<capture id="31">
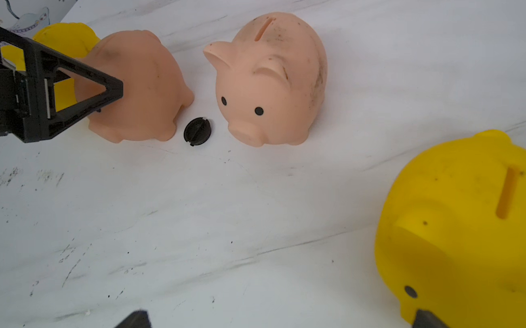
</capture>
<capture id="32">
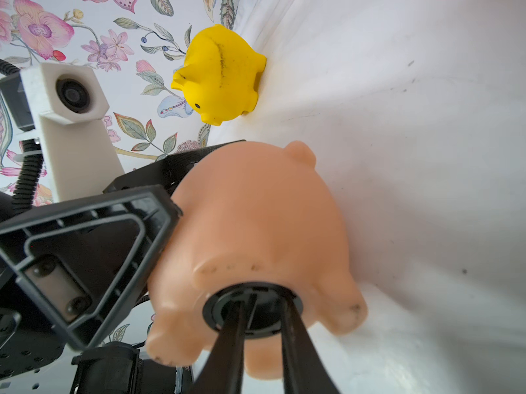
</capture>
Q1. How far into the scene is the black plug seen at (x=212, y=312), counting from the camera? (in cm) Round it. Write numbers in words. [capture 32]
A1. nine centimetres

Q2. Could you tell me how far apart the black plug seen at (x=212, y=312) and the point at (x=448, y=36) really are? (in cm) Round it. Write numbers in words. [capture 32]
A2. fifteen centimetres

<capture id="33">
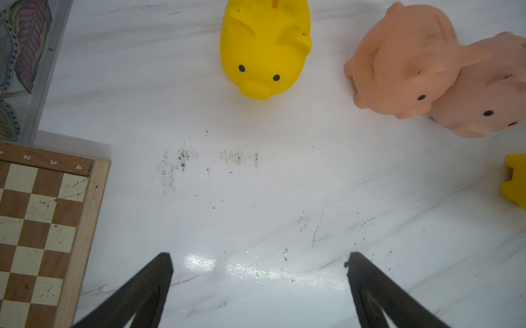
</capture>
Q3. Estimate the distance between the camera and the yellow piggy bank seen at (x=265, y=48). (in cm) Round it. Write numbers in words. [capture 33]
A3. seventeen centimetres

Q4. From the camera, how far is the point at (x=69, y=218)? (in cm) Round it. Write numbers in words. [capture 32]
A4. nine centimetres

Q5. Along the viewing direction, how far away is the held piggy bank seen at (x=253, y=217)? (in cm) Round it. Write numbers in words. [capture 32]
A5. eight centimetres

